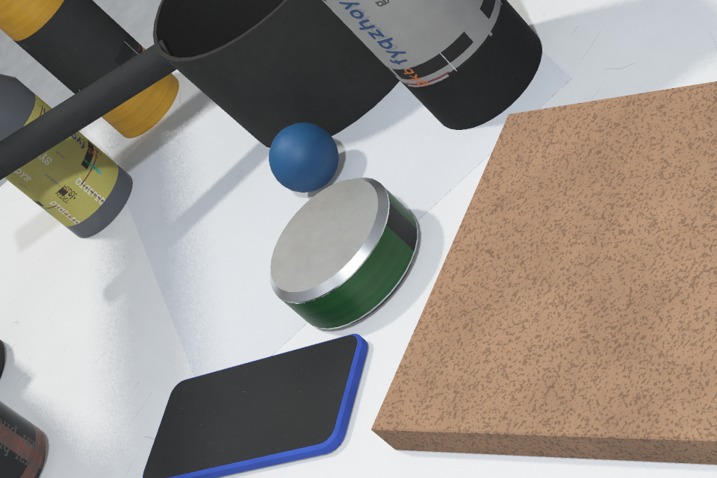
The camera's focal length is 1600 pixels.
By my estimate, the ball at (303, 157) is 0.959 m from the camera.
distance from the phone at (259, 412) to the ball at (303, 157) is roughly 0.168 m
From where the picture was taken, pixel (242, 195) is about 1.047 m away.
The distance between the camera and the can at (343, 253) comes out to 0.864 m.
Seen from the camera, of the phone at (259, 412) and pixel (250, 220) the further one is pixel (250, 220).
